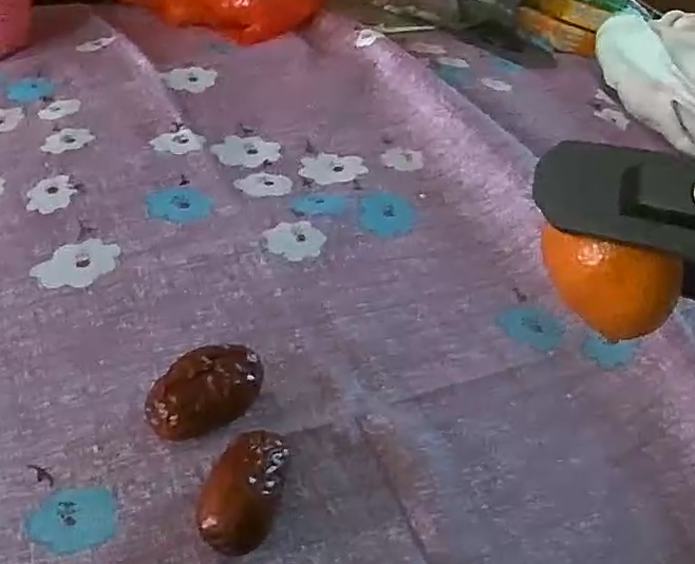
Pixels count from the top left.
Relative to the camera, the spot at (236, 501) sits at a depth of 124 mm.
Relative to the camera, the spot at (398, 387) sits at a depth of 173 mm.
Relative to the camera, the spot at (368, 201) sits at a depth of 239 mm.
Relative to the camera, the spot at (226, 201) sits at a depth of 222 mm.
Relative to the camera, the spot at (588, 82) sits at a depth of 401 mm.
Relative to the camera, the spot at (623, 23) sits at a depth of 412 mm.
